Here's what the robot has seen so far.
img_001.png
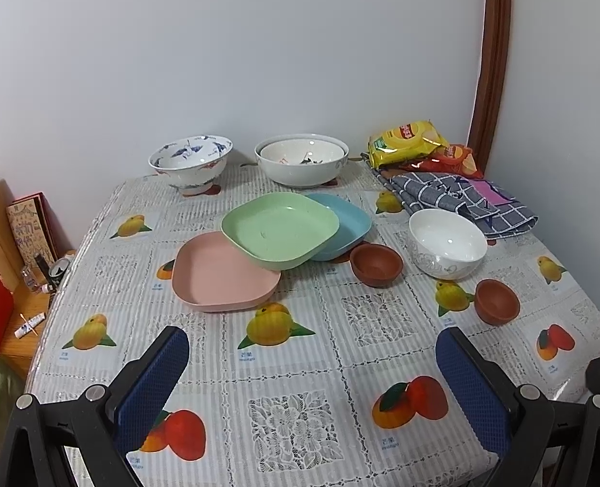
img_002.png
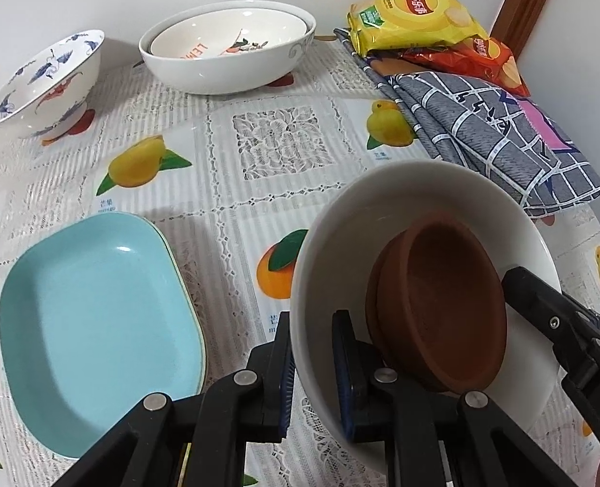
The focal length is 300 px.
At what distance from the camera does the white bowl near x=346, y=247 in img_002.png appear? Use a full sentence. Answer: The camera sees the white bowl near x=346, y=247 in img_002.png at a depth of 114 mm.
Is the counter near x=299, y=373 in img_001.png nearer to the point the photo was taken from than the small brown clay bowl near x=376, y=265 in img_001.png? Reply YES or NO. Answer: YES
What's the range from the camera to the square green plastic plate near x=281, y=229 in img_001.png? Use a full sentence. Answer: The square green plastic plate near x=281, y=229 in img_001.png appears at a camera distance of 425 mm.
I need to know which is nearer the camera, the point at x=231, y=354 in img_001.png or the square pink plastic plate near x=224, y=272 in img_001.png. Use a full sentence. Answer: Between the point at x=231, y=354 in img_001.png and the square pink plastic plate near x=224, y=272 in img_001.png, the lens is nearest to the point at x=231, y=354 in img_001.png.
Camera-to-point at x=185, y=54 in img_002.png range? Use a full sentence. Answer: The camera's distance to the point at x=185, y=54 in img_002.png comes out to 295 mm.
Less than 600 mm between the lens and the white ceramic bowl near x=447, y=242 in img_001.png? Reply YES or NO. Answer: YES
